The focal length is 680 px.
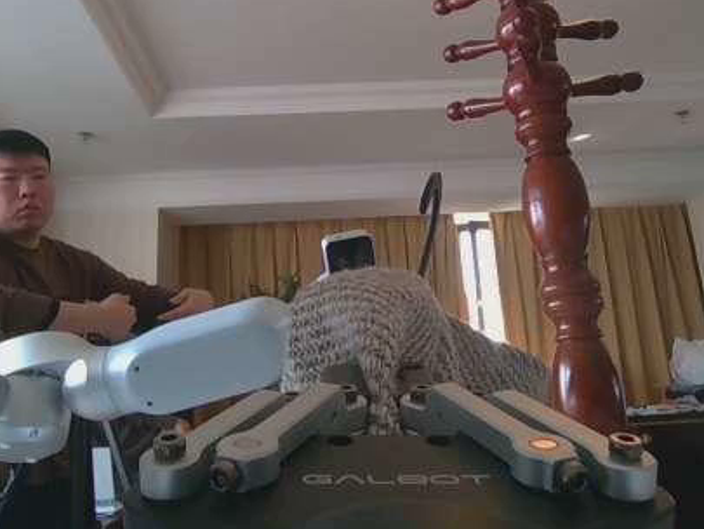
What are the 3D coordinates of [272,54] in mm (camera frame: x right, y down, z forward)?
(-409, -1071, 3411)

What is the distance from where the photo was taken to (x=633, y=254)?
5484mm

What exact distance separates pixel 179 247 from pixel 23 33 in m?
2.52

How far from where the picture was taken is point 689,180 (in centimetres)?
479.8

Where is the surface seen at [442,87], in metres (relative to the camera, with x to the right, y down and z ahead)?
(0.512, -1.003, 3.819)

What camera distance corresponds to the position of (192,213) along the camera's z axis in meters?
4.97

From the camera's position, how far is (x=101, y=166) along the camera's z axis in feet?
14.93

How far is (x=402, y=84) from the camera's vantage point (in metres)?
3.80

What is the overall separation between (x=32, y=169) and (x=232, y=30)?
172.2 centimetres

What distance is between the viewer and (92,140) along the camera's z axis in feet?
13.54

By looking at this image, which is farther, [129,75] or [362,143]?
[362,143]

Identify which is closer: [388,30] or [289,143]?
[388,30]

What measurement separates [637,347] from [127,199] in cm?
398.3

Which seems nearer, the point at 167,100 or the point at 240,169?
the point at 167,100

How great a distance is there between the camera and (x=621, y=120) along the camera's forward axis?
4.18 m

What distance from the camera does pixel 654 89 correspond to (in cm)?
382.7

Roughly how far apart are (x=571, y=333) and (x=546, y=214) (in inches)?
5.77
